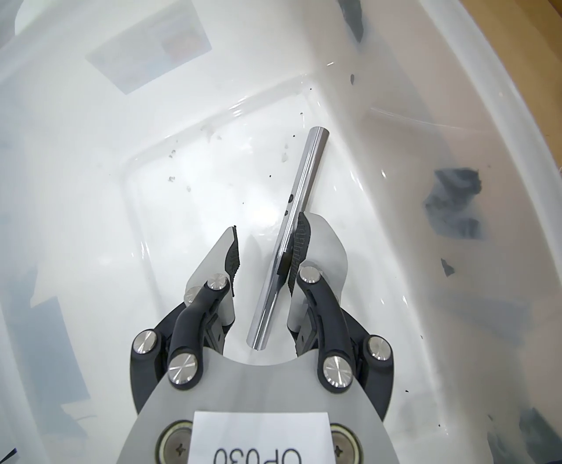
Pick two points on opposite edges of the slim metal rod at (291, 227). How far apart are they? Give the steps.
Physical size ≈ 15.8 cm
Opposite edges: (255, 349), (322, 127)
Apparent size = √((322 − 255)² + (349 − 127)²) = 232 px
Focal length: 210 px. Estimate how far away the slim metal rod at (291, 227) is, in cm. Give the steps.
Distance from the camera = focal length × physical size / apparent size = 210 × 15.8 / 232 = 14.3 cm
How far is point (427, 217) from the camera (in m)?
0.094
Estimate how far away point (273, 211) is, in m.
0.153
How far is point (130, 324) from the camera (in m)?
0.172
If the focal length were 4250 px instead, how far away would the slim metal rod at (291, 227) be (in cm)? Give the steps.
Distance from the camera = focal length × physical size / apparent size = 4250 × 15.8 / 232 = 289.4 cm
